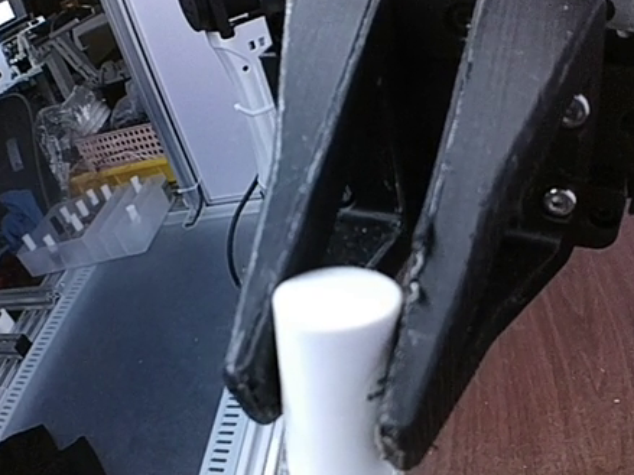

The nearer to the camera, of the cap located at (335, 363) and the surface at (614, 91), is the cap located at (335, 363).
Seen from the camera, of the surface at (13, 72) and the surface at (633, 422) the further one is the surface at (13, 72).
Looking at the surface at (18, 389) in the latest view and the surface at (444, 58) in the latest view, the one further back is the surface at (18, 389) in the latest view.
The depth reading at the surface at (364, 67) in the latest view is 83 millimeters.
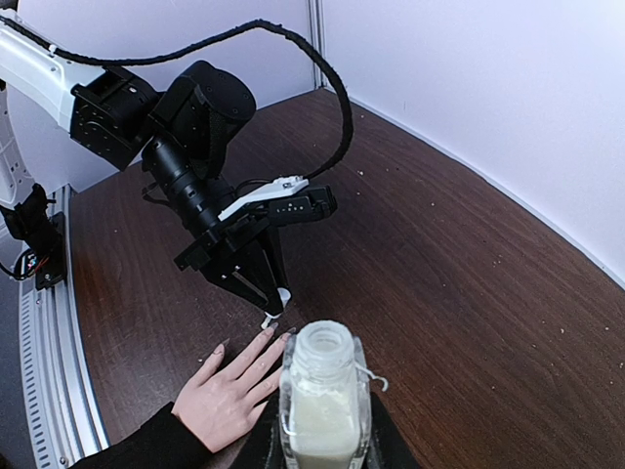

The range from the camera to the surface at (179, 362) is 356 millimeters.
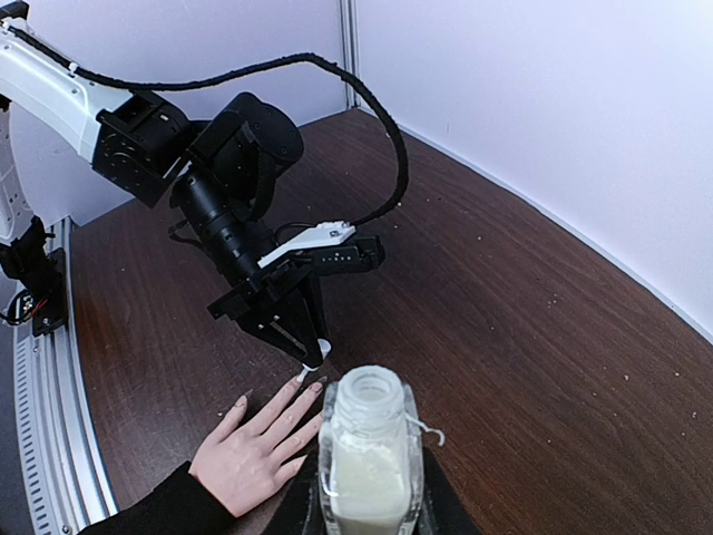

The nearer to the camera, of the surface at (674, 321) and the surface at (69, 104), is the surface at (69, 104).
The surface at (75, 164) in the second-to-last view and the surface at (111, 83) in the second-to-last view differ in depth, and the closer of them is the surface at (111, 83) in the second-to-last view.
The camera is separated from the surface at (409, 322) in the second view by 377 millimeters.
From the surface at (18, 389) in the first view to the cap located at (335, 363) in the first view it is 730 millimeters.
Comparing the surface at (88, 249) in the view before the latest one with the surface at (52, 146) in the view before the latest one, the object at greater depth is the surface at (52, 146) in the view before the latest one.
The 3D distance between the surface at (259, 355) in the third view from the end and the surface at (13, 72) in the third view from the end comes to 4228 millimeters.
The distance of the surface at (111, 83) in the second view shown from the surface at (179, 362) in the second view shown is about 315 millimeters.
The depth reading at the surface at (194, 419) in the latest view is 353 millimeters.
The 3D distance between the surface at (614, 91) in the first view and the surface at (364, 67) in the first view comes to 58 millimeters.
